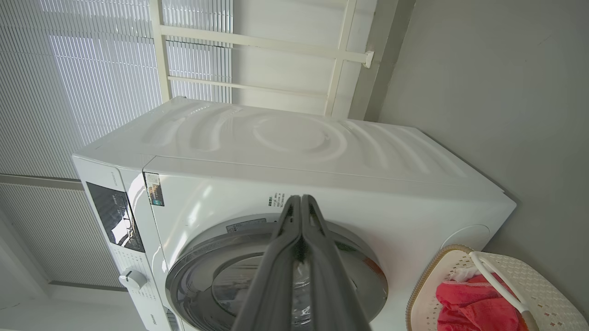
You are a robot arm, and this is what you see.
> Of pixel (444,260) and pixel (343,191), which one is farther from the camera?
pixel (444,260)
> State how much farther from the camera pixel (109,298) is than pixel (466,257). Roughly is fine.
roughly 145 cm
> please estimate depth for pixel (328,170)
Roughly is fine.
roughly 42 cm
